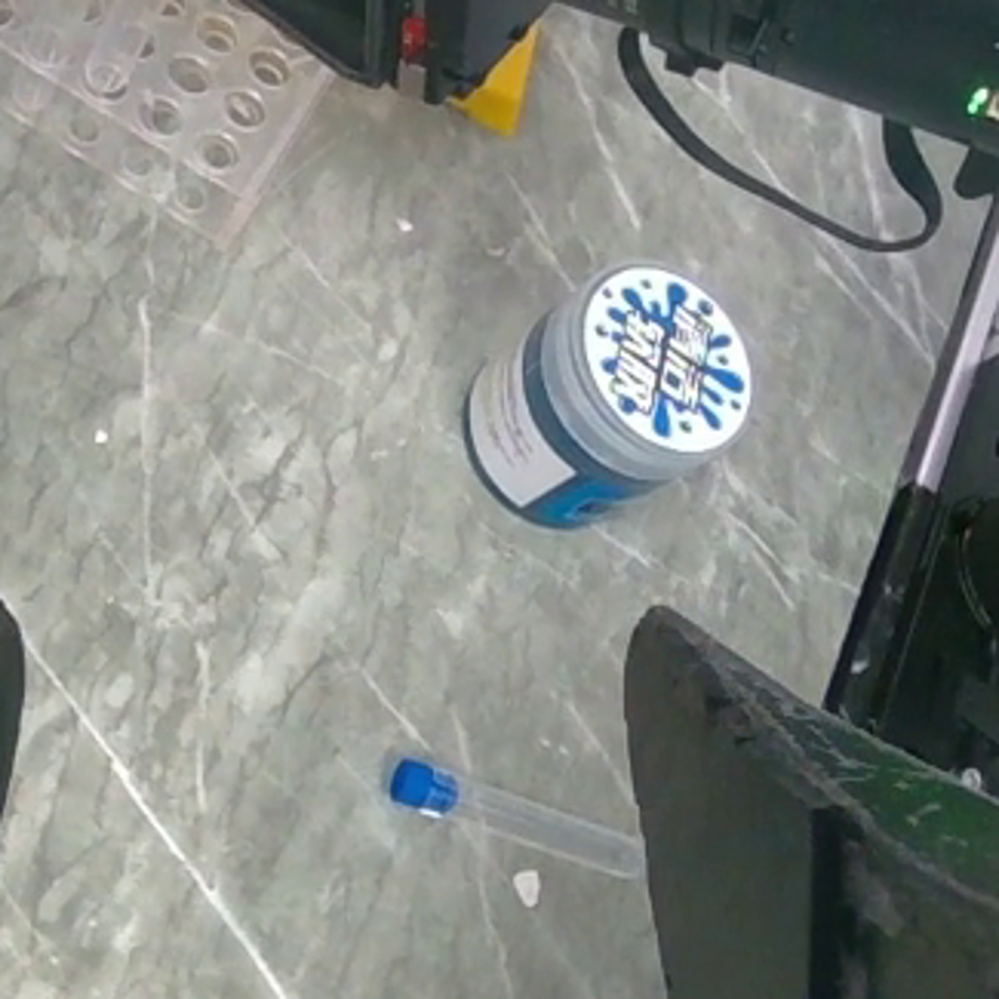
[request] Given that the blue-lidded jar won't move, must the small blue cap located at (x=419, y=785) go left or right to reach it?
[reply] right
[request] Tell me whether the blue-lidded jar needs to go down or up in the image to reach the small blue cap located at (x=419, y=785).
[reply] down
[request] For grasp planning: is the width of the blue-lidded jar less than 0.03 m?
[reply] no
